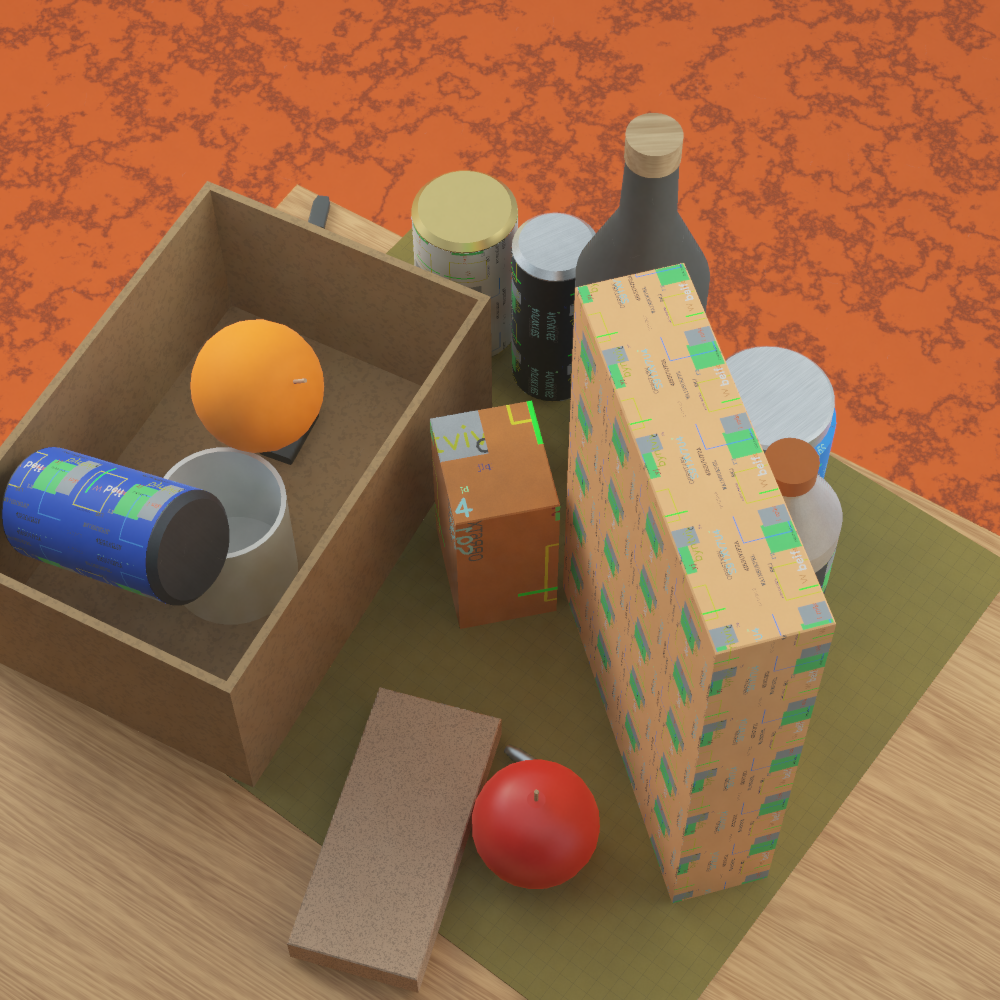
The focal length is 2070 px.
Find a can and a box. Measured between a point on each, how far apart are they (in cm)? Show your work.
Can: pixel (469, 239), depth ≈ 126.9 cm
Box: pixel (687, 582), depth ≈ 93.8 cm
Offset across the image ≈ 22.2 cm
Depth offset = 126.9 - 93.8 = 33.1 cm
Total distance = √(offset across the image² + depth offset²) = √(22.2² + 33.1²) = 39.9 cm
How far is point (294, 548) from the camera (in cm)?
126.3
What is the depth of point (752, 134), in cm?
271.3
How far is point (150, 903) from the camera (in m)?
1.171
